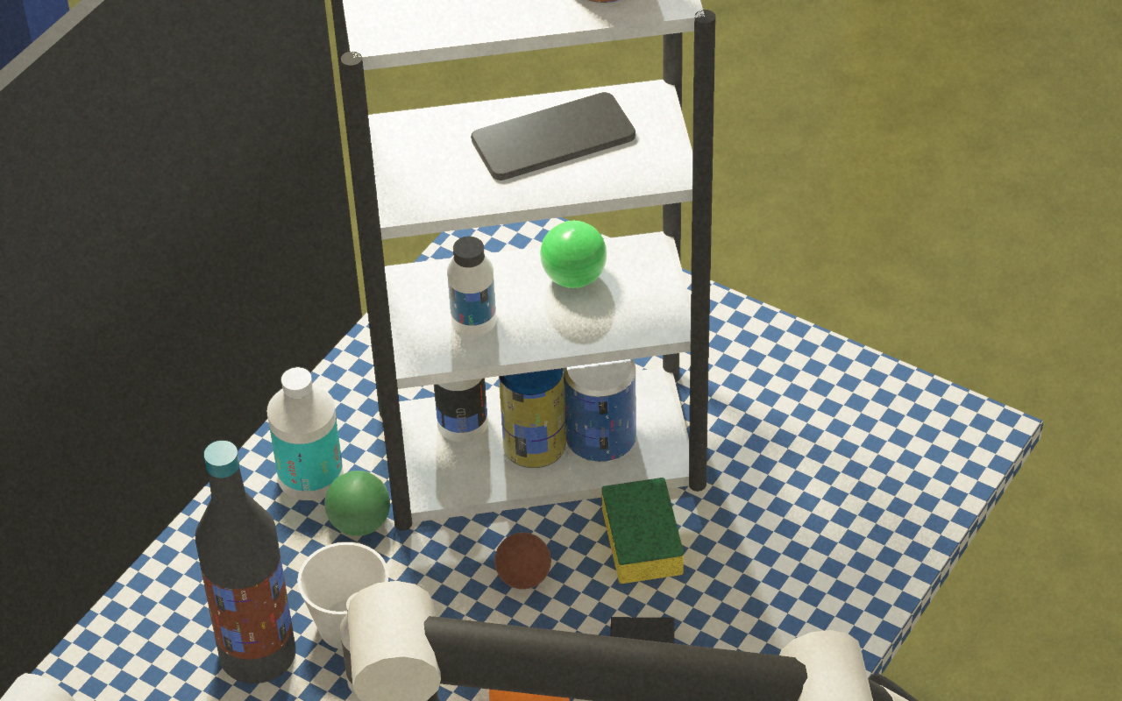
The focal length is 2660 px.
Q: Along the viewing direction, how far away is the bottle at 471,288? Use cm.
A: 256
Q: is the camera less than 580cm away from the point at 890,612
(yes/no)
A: Yes.
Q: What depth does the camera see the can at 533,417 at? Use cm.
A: 269
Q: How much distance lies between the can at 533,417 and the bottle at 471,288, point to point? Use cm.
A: 20
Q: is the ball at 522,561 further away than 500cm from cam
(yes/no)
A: No.
